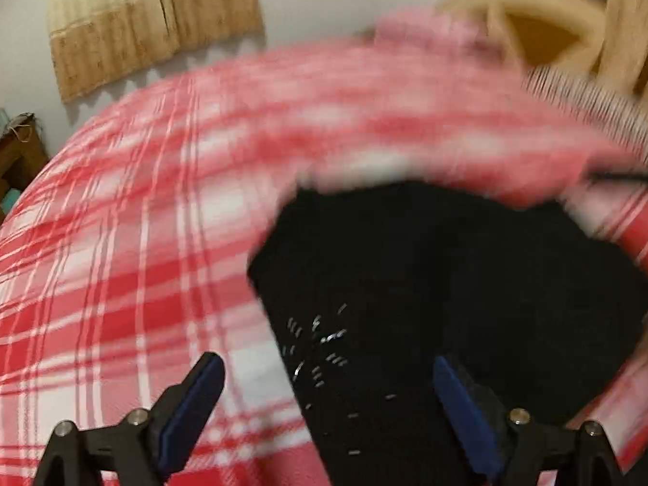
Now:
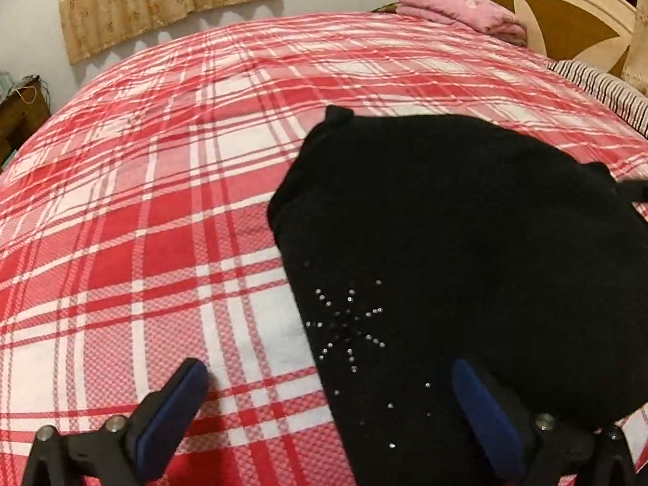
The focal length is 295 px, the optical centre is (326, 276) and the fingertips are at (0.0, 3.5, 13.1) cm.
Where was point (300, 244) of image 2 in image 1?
[276, 293]
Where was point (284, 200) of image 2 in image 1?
[260, 257]
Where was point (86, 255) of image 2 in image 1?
[96, 311]
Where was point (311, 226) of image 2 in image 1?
[285, 278]
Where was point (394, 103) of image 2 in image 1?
[361, 153]
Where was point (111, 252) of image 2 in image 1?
[116, 309]
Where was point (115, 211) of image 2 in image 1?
[117, 271]
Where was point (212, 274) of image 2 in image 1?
[201, 330]
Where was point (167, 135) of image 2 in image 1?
[156, 195]
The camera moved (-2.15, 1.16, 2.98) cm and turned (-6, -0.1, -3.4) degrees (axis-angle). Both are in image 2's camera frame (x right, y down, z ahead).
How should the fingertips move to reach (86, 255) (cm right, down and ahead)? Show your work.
Same point in image 1: (96, 311)
Lens distortion: too large to triangulate
Depth ≈ 14.4 cm
Right of the camera ≈ -15.5 cm
Down from the camera ≈ -1.4 cm
From the fingertips = (right, down, depth) - fingertips = (-15.5, -1.4, 14.4) - (0.0, 3.5, 13.1) = (-15.5, -4.9, 1.3) cm
Would closing now pinch that exact spot? no
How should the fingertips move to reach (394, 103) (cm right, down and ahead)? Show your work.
Same point in image 1: (361, 153)
Lens distortion: too large to triangulate
Depth ≈ 25.2 cm
Right of the camera ≈ 6.9 cm
Down from the camera ≈ -17.3 cm
From the fingertips = (right, down, depth) - fingertips = (6.9, -17.3, 25.2) - (0.0, 3.5, 13.1) = (6.9, -20.8, 12.1) cm
Would closing now pinch that exact spot? no
